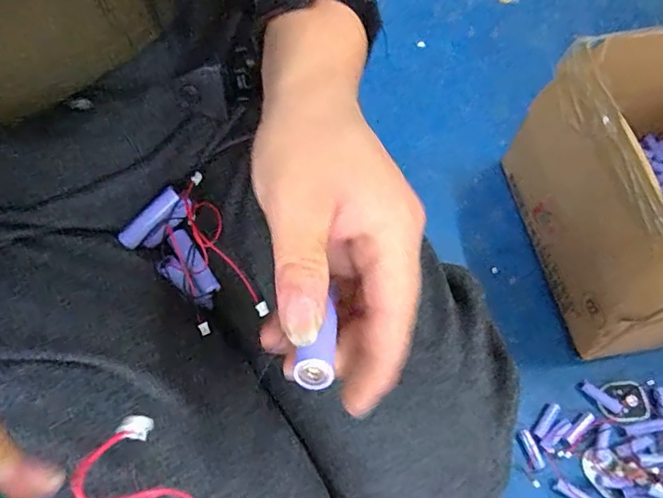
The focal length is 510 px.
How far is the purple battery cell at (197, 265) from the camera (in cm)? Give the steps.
Opposite edges: (173, 230), (213, 292)
Actual size ≈ 4.9 cm
Apparent size = √((213 − 173)² + (292 − 230)²) = 74 px
Distance from the camera = focal length × actual size ÷ apparent size = 510 × 4.9 ÷ 74 = 33.8 cm
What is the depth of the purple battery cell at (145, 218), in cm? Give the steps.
Opposite edges: (123, 245), (177, 193)
Actual size ≈ 4.9 cm
Apparent size = √((177 − 123)² + (245 − 193)²) = 75 px
Distance from the camera = focal length × actual size ÷ apparent size = 510 × 4.9 ÷ 75 = 33.3 cm
